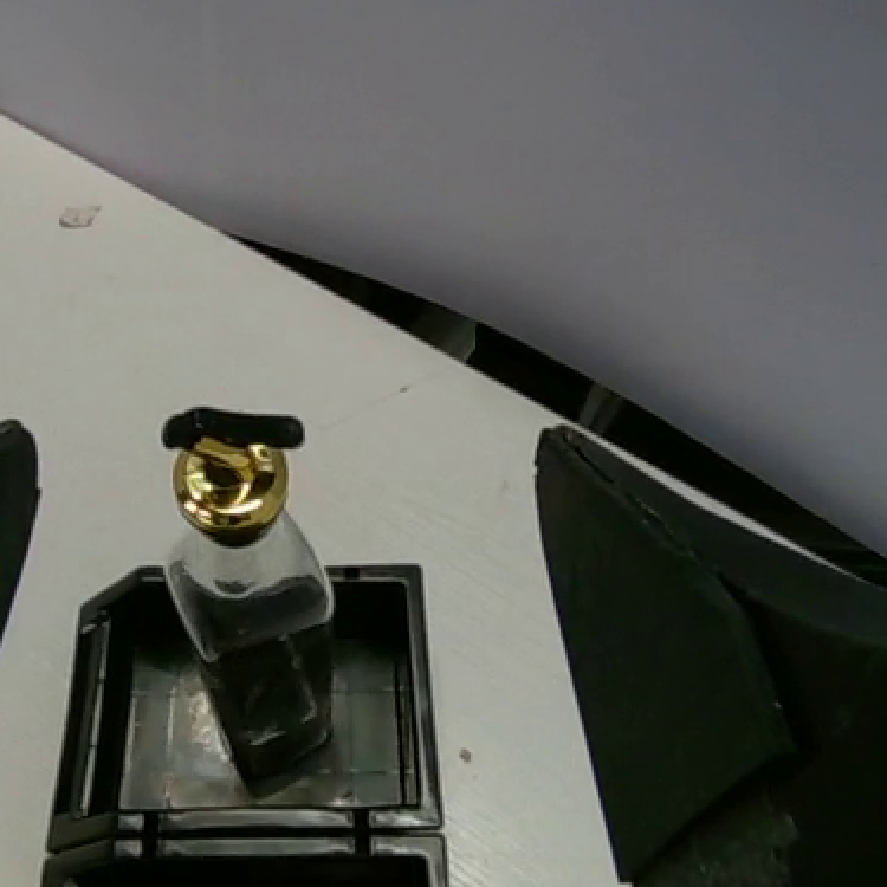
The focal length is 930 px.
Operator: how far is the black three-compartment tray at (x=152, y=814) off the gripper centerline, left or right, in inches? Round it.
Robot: left by 3 in
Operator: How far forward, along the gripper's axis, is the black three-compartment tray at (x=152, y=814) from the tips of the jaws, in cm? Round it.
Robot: 1 cm
